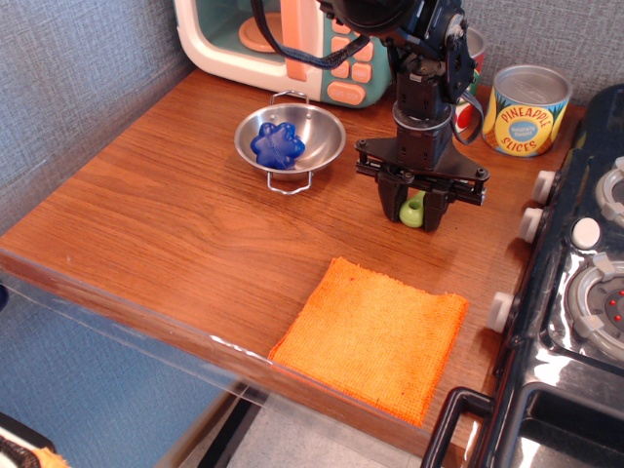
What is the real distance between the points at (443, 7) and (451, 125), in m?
0.13
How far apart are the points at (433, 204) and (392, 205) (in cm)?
3.7
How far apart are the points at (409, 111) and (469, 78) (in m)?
0.05
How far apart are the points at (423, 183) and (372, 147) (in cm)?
4.7
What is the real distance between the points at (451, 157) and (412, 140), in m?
0.04
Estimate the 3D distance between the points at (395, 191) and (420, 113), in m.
0.08
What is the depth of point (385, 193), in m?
0.47
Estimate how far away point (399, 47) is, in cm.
35.8
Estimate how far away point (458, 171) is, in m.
0.43
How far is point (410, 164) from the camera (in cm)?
43.4
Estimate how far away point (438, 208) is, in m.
0.45
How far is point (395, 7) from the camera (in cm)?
27.9
